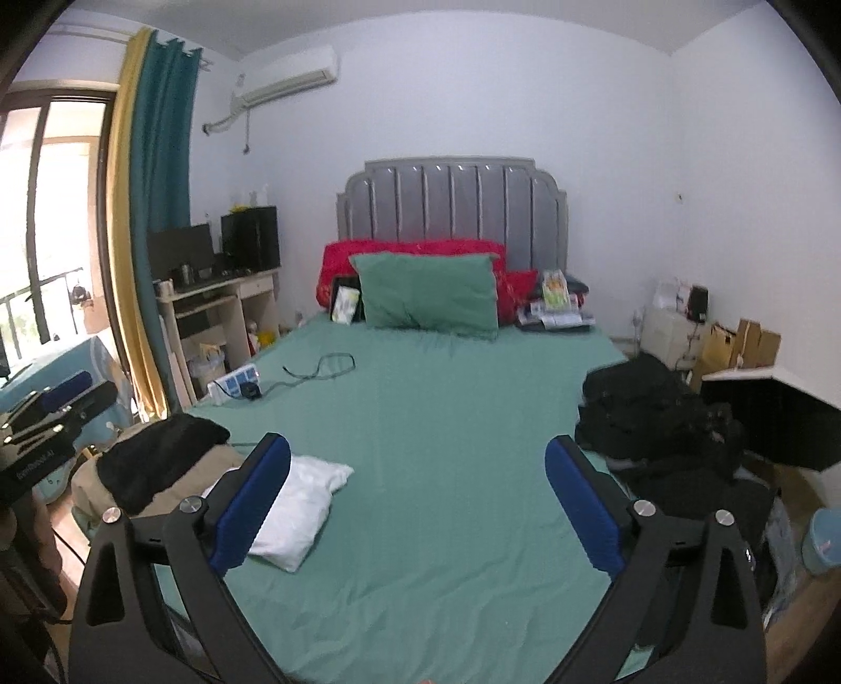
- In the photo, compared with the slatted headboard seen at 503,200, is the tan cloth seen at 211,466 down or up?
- down
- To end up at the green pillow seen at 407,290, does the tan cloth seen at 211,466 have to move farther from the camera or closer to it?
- farther
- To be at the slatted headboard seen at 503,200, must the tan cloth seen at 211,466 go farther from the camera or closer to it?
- farther
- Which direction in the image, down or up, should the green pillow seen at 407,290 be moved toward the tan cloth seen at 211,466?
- down
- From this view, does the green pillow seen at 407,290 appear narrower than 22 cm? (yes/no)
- no
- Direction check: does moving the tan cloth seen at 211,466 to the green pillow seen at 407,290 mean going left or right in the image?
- right
